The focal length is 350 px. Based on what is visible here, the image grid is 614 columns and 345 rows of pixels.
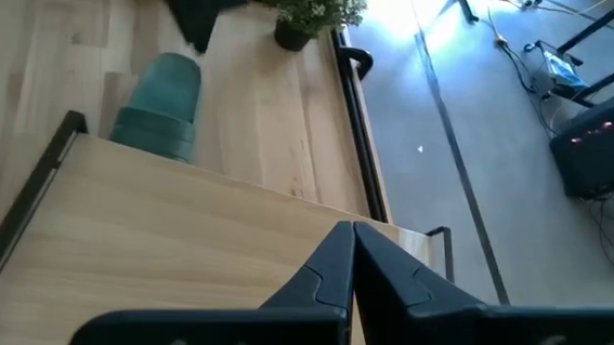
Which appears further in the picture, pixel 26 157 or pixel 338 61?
pixel 338 61

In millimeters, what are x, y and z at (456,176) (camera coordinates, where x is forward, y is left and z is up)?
(2142, -926, -27)

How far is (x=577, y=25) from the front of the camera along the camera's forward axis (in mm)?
4132

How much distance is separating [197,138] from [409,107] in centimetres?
193.6

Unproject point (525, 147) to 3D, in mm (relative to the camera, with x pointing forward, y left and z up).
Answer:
(2602, -1665, 189)

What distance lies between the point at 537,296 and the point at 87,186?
2.38 m

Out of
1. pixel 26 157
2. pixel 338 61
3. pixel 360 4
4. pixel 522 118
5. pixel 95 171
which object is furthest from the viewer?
pixel 522 118

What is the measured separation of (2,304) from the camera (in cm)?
26.0

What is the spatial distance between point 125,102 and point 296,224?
0.33m

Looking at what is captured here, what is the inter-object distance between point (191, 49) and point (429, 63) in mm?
2323

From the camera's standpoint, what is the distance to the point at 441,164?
2.14m

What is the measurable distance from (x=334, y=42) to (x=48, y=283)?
65.9 centimetres

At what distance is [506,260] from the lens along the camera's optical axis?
200.9 centimetres

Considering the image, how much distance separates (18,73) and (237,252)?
39.7 cm

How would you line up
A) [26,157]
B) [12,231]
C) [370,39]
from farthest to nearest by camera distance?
[370,39] → [26,157] → [12,231]

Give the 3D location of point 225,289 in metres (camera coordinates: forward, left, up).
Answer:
(0.324, 0.074, -0.107)

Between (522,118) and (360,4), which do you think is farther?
(522,118)

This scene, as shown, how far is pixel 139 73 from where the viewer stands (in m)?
0.55

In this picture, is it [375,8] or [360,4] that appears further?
[375,8]

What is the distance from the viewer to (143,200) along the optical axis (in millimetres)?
328

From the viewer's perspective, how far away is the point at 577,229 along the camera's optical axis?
7.958 ft

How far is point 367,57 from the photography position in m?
0.74

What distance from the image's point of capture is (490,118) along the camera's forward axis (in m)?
2.57
